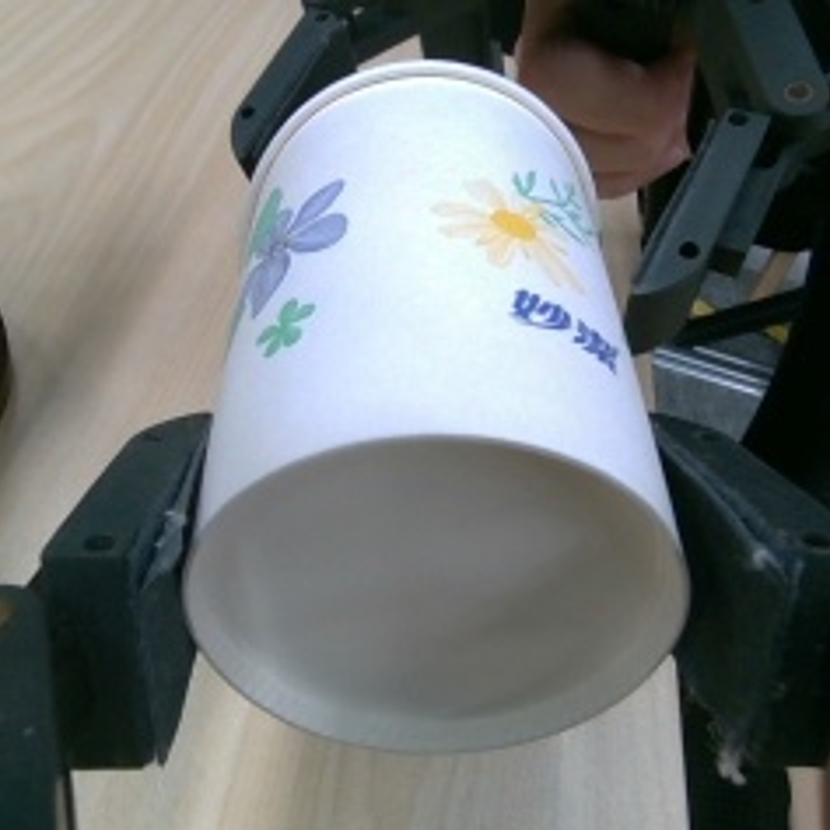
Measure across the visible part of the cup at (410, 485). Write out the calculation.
Actual span ~ 8.6 cm
Edges: (315, 100), (475, 746)
Apparent span = sqrt((475 - 315)**2 + (746 - 100)**2) = 666 px
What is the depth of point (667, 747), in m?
0.19
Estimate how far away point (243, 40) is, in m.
0.39
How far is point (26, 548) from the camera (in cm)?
18.8
